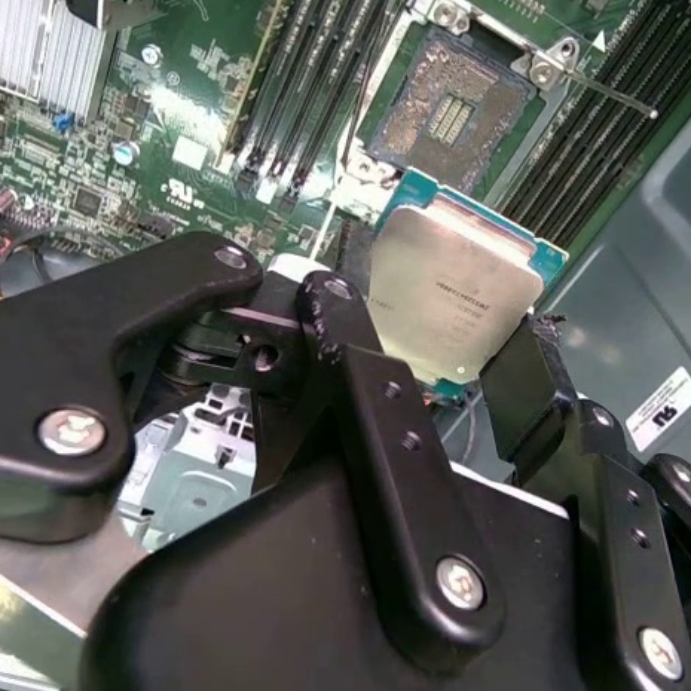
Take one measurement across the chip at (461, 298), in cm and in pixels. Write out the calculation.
Physical size: about 4.2 cm
Endpoints: (372, 248), (515, 329)
Size in pixels = sqrt((515 - 372)^2 + (329 - 248)^2) = 164 px
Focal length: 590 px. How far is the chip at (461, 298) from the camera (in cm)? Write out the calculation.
Distance = focal length * physical size / size in pixels = 590 * 4.2 / 164 = 15.1 cm
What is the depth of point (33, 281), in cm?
28.9
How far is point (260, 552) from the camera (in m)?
0.06
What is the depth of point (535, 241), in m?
0.14
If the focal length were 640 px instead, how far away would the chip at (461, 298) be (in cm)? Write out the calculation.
Distance = focal length * physical size / size in pixels = 640 * 4.2 / 164 = 16.4 cm
